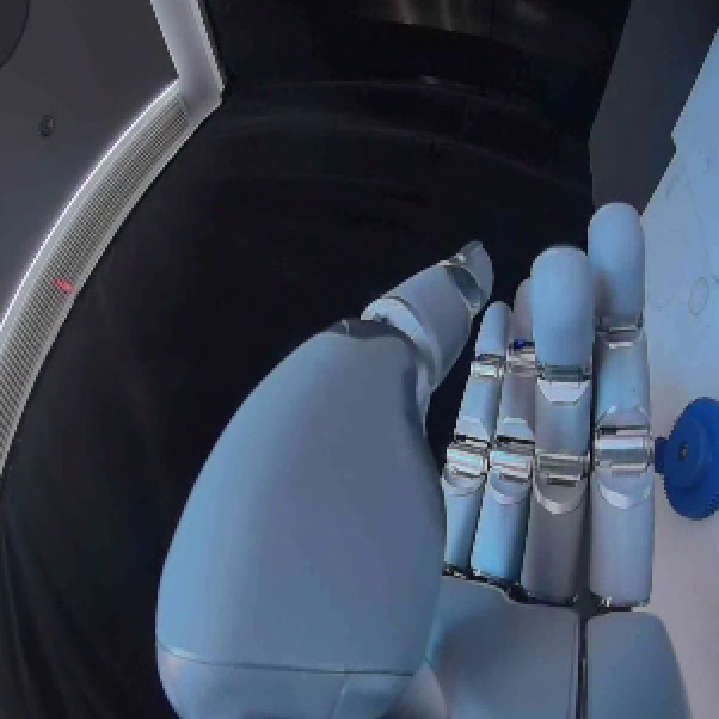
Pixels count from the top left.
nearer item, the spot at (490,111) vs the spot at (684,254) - the spot at (684,254)
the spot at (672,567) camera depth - 0.129 metres
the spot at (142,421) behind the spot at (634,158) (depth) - 0.407 metres
